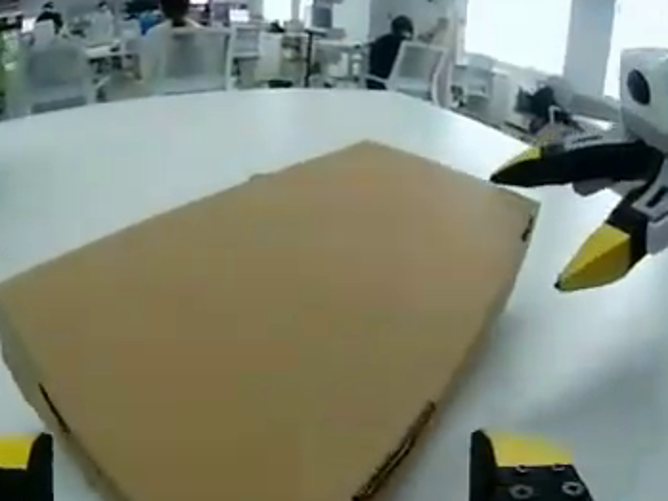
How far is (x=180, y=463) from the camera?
3.24 inches

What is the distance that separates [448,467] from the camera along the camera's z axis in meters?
0.187

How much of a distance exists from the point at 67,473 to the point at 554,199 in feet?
2.141

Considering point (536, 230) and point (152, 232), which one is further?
point (536, 230)

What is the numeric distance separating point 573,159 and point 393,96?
0.886m

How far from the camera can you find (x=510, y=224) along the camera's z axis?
0.737 feet

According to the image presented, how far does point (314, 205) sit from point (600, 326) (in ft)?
0.953

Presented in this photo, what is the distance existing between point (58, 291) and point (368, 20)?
674.2 centimetres

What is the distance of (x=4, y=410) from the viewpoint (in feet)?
0.521

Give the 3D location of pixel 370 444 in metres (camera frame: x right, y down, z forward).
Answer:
(0.011, 0.050, 0.098)

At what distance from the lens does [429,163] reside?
0.968 ft

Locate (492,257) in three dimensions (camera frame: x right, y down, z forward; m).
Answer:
(0.078, 0.003, 0.187)

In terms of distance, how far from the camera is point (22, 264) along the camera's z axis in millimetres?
268

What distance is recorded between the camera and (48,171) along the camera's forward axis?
43.5 centimetres

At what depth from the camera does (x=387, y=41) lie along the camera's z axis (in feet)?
9.746

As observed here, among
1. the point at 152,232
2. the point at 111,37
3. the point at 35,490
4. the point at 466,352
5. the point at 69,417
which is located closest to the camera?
the point at 35,490

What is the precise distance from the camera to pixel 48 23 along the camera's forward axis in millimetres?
3675

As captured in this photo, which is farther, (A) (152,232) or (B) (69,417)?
(A) (152,232)

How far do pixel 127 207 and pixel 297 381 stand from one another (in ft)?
1.106

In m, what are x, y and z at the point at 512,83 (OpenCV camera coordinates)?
(2.254, -2.002, 4.325)

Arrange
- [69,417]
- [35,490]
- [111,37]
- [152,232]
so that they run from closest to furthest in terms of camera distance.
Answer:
[35,490]
[69,417]
[152,232]
[111,37]

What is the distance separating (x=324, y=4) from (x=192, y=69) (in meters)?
2.192

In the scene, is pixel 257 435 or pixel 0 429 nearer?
pixel 257 435
